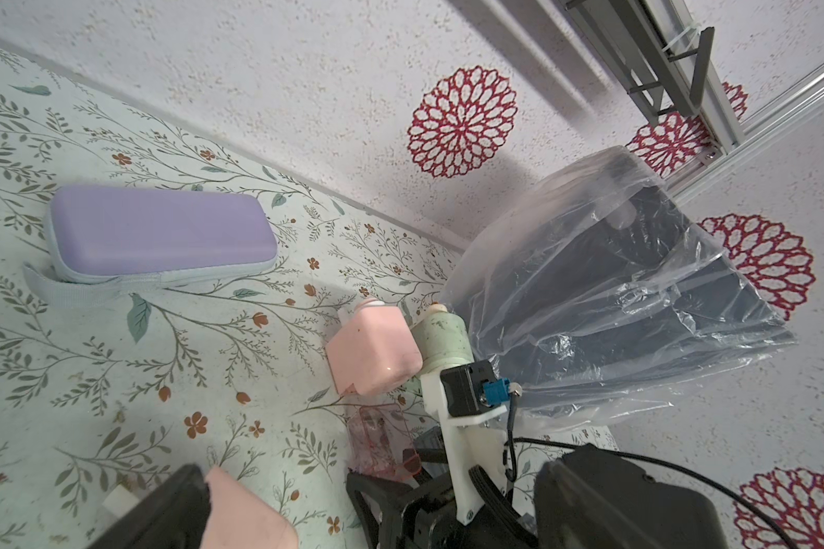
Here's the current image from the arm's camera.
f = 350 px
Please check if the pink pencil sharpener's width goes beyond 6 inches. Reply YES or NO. NO
